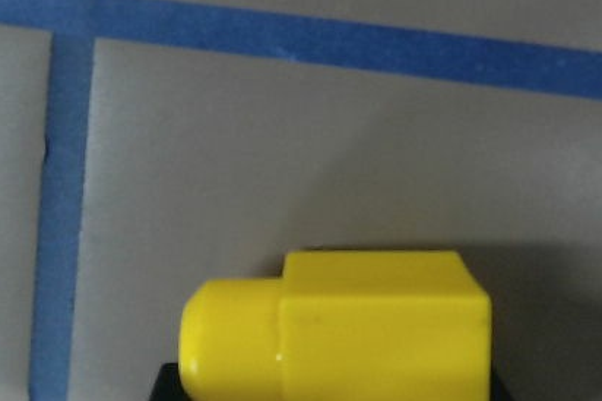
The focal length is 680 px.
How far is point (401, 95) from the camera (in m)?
0.147
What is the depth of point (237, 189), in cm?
15.4
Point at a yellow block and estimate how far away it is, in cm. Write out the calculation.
Pixel: (349, 375)
Opposite edges: (180, 375), (490, 375)
Apparent size = 490 - 180 = 310 px
Actual size ~ 5.6 cm
Depth = focal length * actual size / apparent size = 680 * 5.6 / 310 = 12.3 cm
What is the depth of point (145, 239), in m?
0.157
